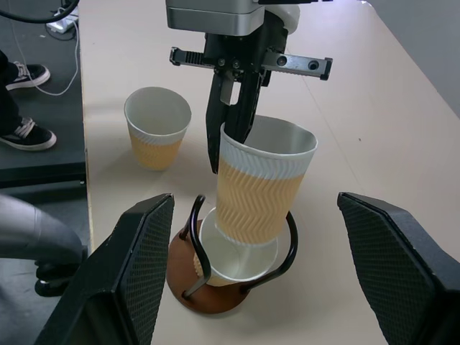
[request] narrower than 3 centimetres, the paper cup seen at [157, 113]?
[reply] no
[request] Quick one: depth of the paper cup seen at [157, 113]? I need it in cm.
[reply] approximately 34.7 centimetres
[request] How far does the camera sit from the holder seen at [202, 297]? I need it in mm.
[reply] approximately 302 millimetres
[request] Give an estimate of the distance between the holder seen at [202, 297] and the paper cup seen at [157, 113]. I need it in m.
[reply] approximately 0.220 metres
